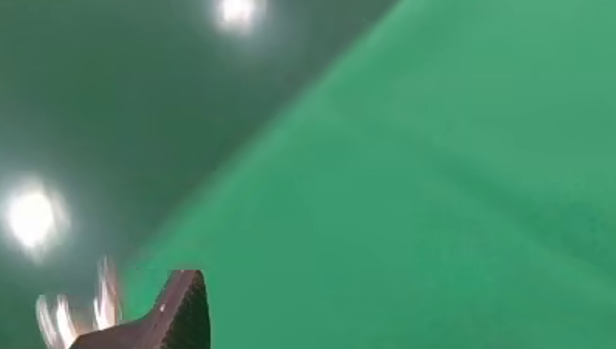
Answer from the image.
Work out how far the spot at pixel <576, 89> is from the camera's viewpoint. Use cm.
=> 45.2
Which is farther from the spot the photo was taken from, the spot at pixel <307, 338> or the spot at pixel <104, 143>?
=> spot at pixel <104, 143>
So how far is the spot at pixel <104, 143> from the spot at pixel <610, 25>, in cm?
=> 37.1
